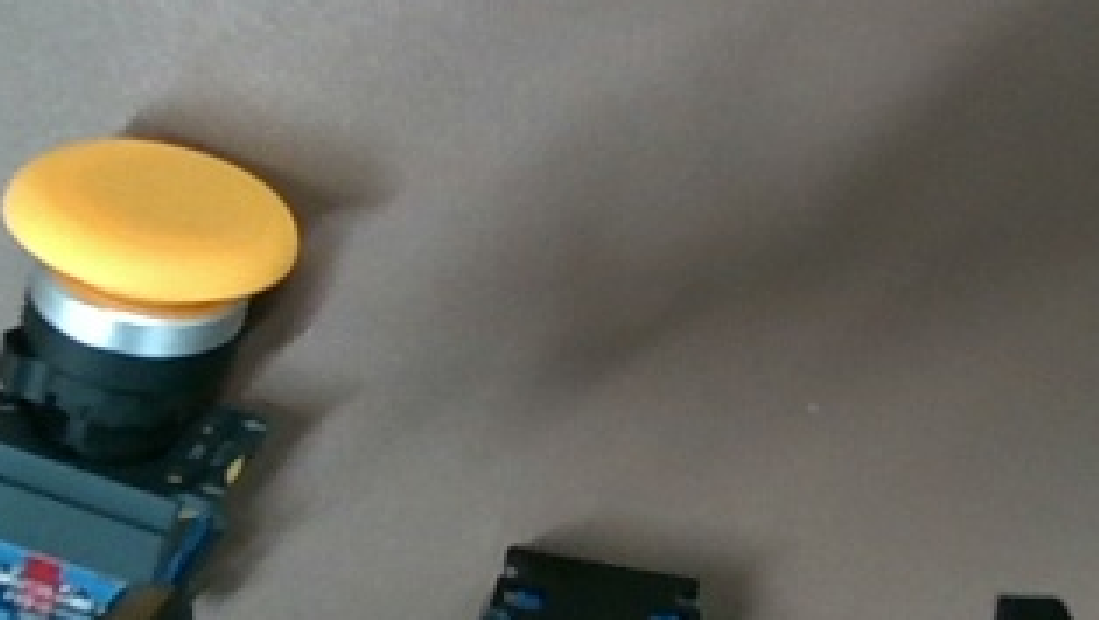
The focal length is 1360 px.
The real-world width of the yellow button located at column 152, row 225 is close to 3.7 cm.
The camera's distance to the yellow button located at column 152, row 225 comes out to 18.0 cm.
